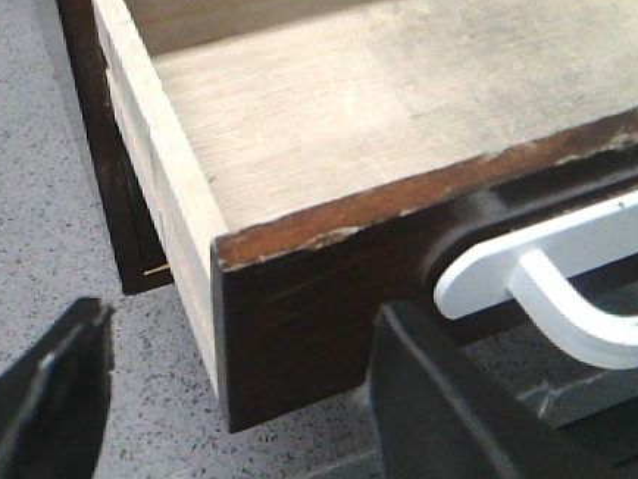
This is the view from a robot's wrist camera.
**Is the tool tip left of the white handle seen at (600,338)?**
yes

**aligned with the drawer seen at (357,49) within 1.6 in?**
no

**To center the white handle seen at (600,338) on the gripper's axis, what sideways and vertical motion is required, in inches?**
right by 3.2 in; down by 1.1 in

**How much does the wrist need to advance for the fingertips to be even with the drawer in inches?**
approximately 8.5 in

